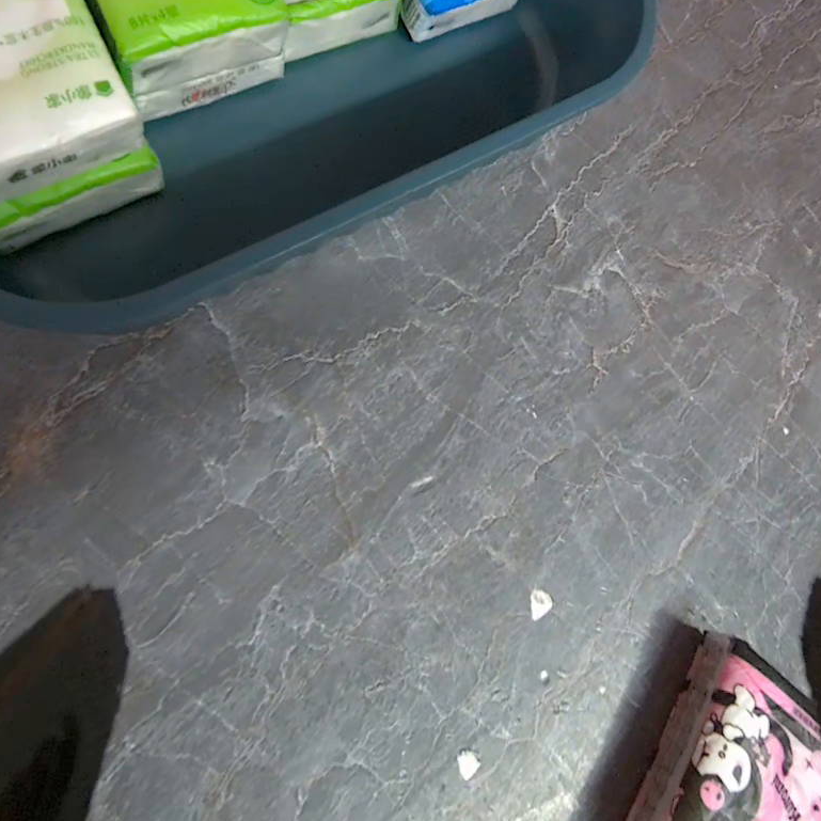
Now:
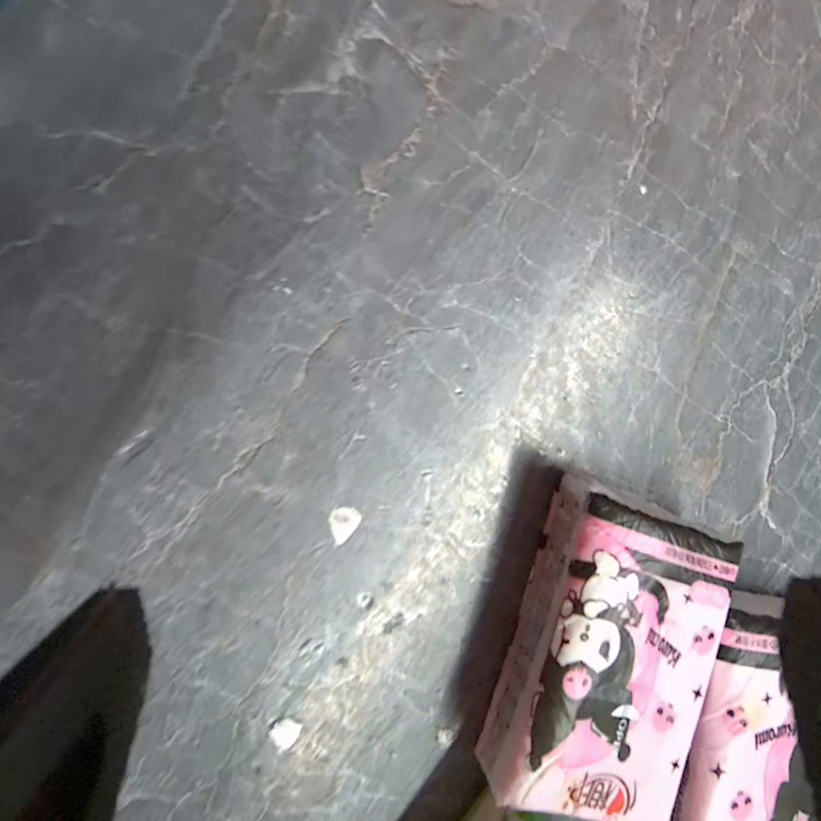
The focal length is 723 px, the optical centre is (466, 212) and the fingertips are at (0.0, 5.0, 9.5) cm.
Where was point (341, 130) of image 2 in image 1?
[585, 321]
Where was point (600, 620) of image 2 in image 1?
[736, 745]
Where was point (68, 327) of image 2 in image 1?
[405, 390]
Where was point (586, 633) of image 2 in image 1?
[723, 752]
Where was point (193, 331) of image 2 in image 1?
[473, 420]
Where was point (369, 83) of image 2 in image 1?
[607, 297]
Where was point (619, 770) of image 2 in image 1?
out of view
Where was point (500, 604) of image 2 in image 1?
[642, 733]
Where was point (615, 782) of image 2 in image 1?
out of view
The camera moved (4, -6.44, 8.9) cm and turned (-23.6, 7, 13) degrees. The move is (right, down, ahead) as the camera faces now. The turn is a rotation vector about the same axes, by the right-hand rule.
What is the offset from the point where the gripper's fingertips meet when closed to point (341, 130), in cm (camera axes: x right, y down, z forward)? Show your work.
Match in image 1: (585, 321)
Lens distortion: small
With the camera's turn undone = (585, 321) rotated by (23.6, -7, -13) degrees = (484, 0)
Disparity in x = 484 - 341 = 143 px
Pixels from centre = 484 - 466 = 18 px
Depth = (focal length * move right - pixels from centre * move ahead) / disparity = (723 * 4 - 18 * 8.9) / 143 = (2892 - 160.2) / 143 = 2731.8 / 143 = 19.1 cm
Right of the camera: about -3.3 cm
Down from the camera: about -2.0 cm
From the fingertips = (right, down, depth) - fingertips = (-3.3, -2.0, 19.1) - (0.0, 5.0, 9.5) = (-3.3, -7.0, 9.6) cm
Is that point where the fingertips would close? no
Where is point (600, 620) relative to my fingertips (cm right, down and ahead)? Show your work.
Match in image 1: (736, 745)
Lens distortion: small
With the camera's turn undone = (736, 745) rotated by (23.6, -7, -13) degrees = (665, 320)
Disparity in y = 320 - 620 = -300 px
Pixels from centre = 320 - 212 = 108 px
Depth = (focal length * move down - pixels from centre * move ahead) / disparity = (723 * (-6.44) - 108 * 8.9) / (-300) = (-4656.12 - 961.2) / (-300) = -5617.32 / (-300) = 18.7 cm
Right of the camera: about 3.5 cm
Down from the camera: about 9.9 cm
From the fingertips = (right, down, depth) - fingertips = (3.5, 9.9, 18.7) - (0.0, 5.0, 9.5) = (3.5, 4.9, 9.2) cm
Is that point where the fingertips would close? no
